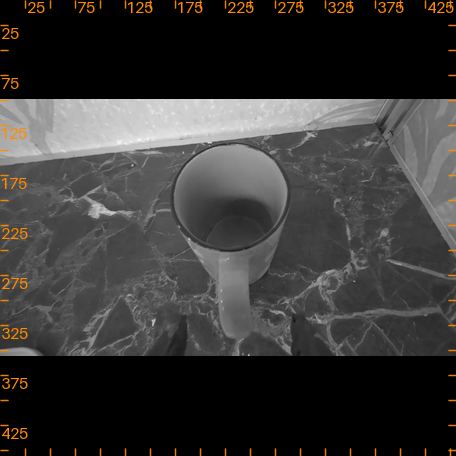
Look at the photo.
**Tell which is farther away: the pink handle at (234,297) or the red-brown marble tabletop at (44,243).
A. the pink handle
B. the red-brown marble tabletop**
B.

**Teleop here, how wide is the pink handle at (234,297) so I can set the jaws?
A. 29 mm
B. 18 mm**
B.

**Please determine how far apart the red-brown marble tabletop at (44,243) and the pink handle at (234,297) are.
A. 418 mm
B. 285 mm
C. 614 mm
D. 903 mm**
B.

